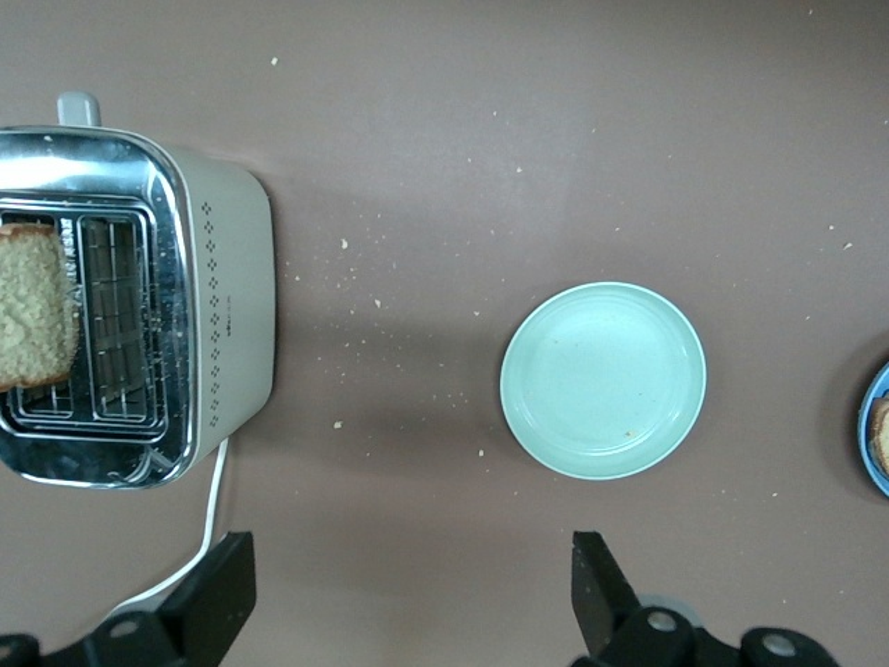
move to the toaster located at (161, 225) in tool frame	Left 17.5 centimeters / up 11.9 centimeters / forward 19.1 centimeters.
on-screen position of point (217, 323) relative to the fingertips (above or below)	Above.
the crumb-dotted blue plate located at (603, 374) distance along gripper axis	37.4 centimeters.
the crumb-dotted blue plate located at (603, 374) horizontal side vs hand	Right.
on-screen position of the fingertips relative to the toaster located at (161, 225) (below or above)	Below.
